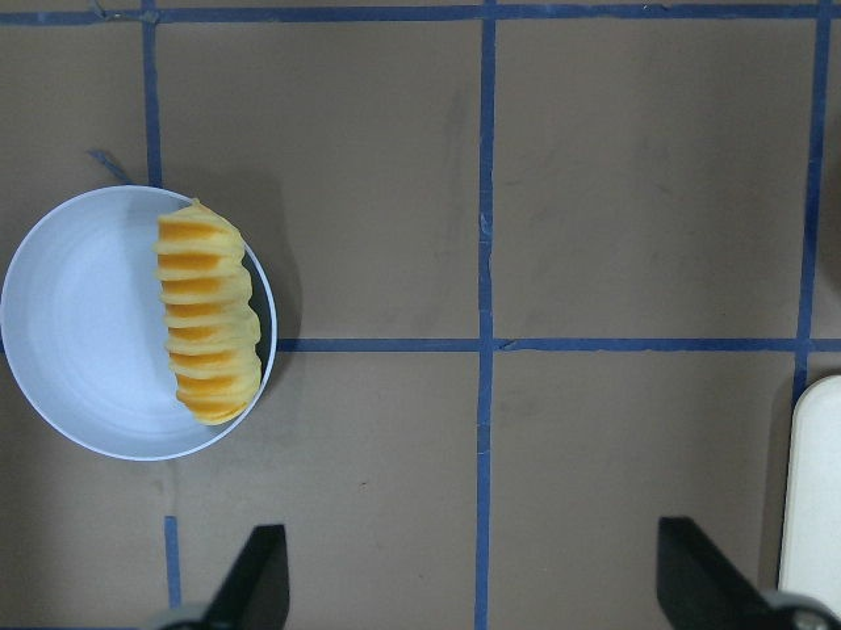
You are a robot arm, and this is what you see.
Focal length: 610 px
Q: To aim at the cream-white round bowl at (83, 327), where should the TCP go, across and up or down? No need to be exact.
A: Left: 27 centimetres, up: 1 centimetre.
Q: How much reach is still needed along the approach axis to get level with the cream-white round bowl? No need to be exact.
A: Around 30 centimetres.
